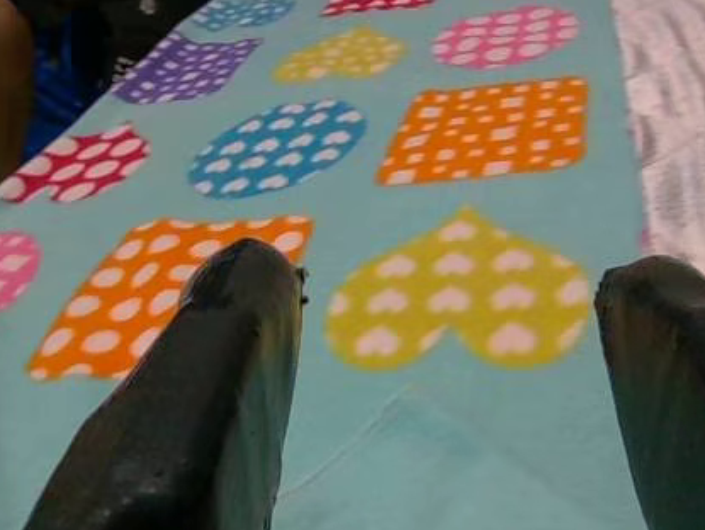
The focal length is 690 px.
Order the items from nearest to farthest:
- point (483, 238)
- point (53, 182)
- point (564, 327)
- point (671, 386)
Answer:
point (671, 386), point (564, 327), point (483, 238), point (53, 182)

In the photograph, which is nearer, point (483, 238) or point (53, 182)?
point (483, 238)

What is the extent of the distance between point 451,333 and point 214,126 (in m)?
0.346

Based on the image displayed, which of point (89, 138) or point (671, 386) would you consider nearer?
point (671, 386)

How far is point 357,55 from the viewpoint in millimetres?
648

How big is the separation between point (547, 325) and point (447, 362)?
0.049 meters

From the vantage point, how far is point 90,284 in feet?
1.414

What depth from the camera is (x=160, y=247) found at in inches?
17.57

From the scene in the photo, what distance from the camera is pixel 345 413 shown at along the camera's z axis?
0.295 metres

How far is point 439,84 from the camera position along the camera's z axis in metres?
0.556

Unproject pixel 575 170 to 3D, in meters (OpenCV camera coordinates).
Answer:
(0.134, -0.057, 0.406)

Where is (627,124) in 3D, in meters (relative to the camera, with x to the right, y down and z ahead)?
(0.179, -0.091, 0.436)

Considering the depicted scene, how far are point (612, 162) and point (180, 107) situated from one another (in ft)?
1.314

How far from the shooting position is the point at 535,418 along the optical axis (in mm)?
270

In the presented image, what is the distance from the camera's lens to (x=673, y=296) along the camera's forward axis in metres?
0.080

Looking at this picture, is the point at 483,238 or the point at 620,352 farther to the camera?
the point at 483,238

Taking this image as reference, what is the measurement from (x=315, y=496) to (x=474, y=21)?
519 millimetres

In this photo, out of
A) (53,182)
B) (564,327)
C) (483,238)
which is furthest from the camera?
(53,182)

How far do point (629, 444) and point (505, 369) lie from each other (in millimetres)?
203

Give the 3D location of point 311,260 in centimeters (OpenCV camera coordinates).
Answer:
(-2.3, -0.2, 39.6)

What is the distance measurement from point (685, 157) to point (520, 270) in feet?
0.462

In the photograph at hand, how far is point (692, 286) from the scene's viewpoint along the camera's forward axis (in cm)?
8.3

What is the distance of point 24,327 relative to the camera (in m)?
0.409
